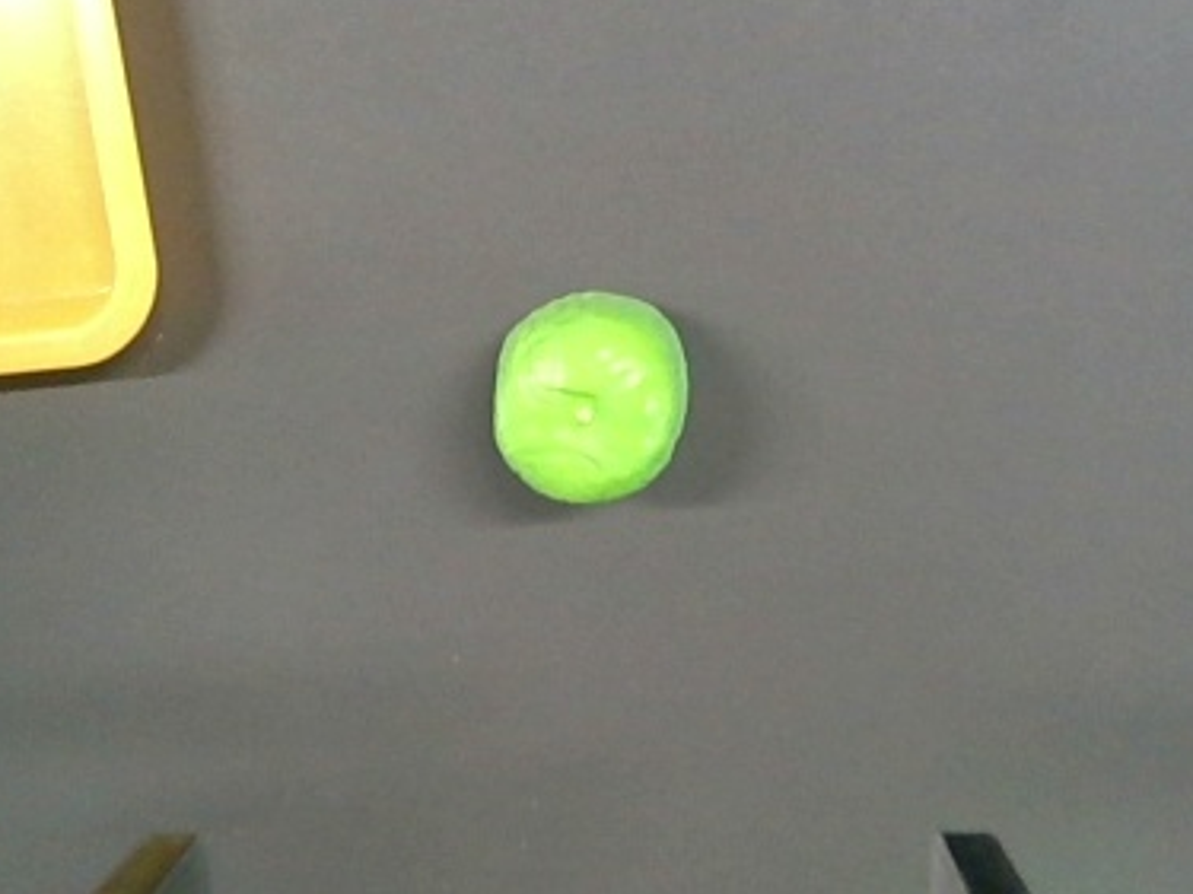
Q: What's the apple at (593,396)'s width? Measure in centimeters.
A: 6.7 cm
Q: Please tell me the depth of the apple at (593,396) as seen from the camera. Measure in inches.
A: 16.3 in
